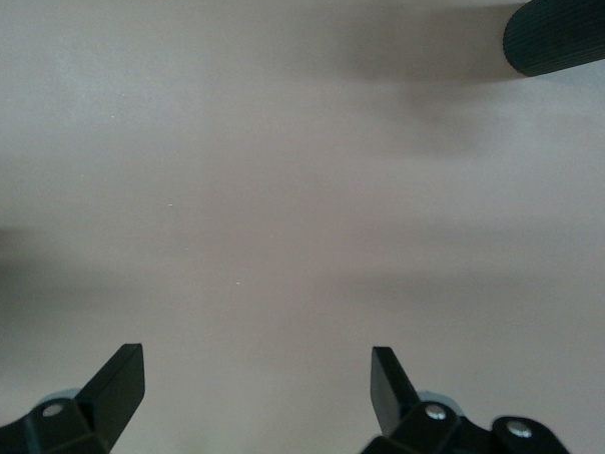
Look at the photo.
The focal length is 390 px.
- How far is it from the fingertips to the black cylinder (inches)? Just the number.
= 17.6
